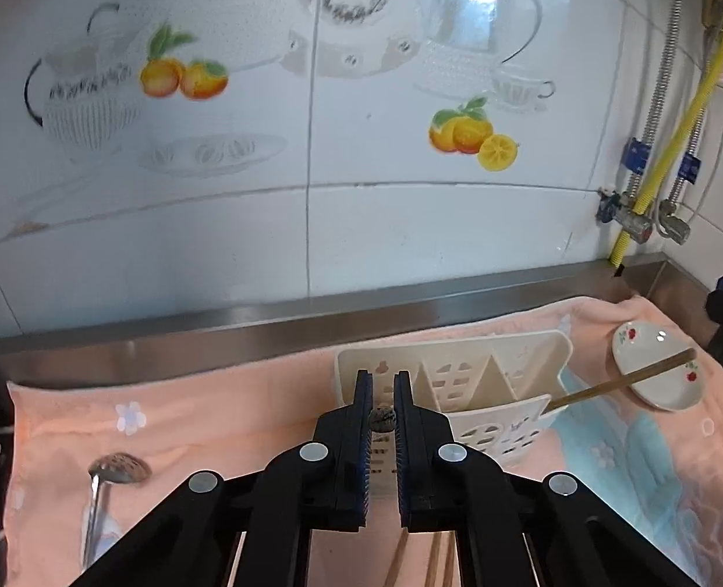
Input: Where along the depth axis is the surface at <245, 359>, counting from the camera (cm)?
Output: 32.3 cm
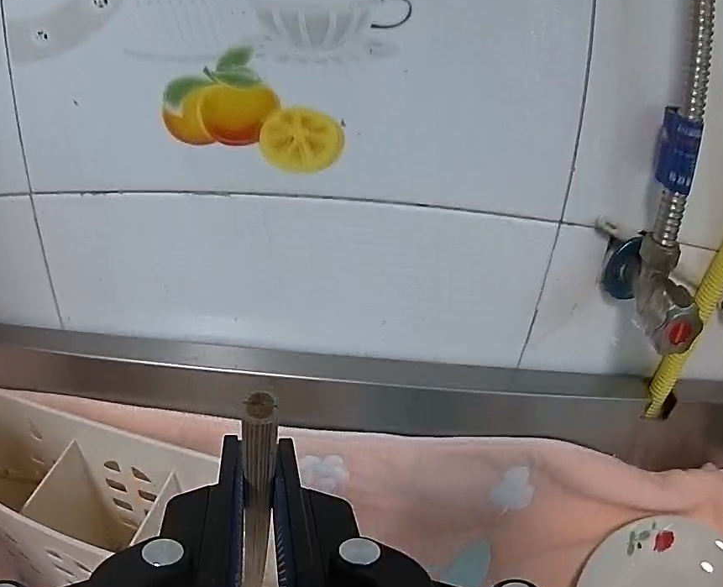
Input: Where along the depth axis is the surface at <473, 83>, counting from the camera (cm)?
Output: 25.2 cm
